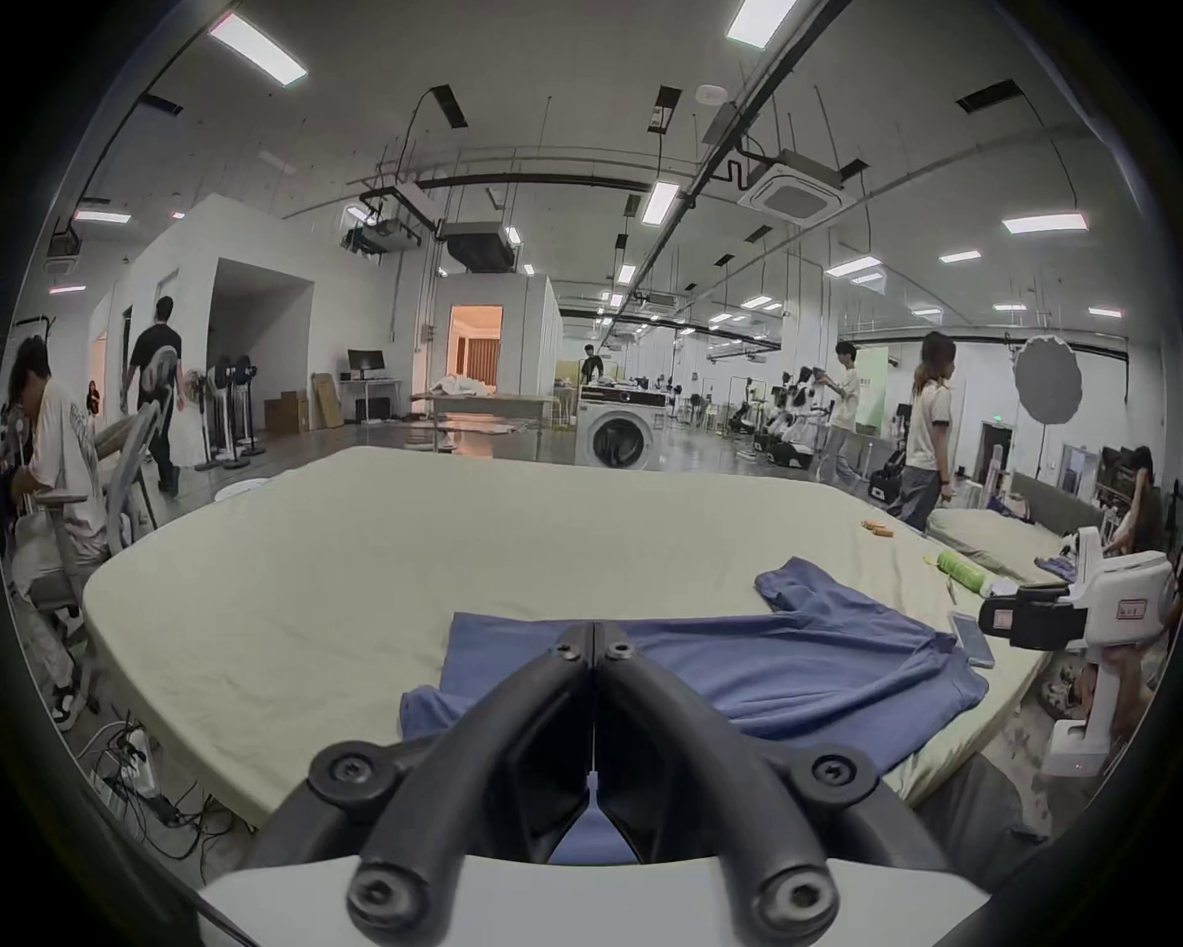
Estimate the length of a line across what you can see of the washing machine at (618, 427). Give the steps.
Physical size ≈ 60.0 cm
Opposite edges: (577, 425), (663, 431)
Apparent size = √((663 - 577)² + (431 - 425)²) = 86 px
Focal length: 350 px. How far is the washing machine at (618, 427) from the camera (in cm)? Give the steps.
Distance from the camera = focal length · physical size / apparent size = 350 · 60.0 / 86 = 244.2 cm
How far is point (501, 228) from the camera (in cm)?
497.0
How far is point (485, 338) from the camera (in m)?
7.00
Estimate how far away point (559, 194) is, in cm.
625.3
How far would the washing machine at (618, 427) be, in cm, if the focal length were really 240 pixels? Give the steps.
Distance from the camera = focal length · physical size / apparent size = 240 · 60.0 / 86 = 167.4 cm
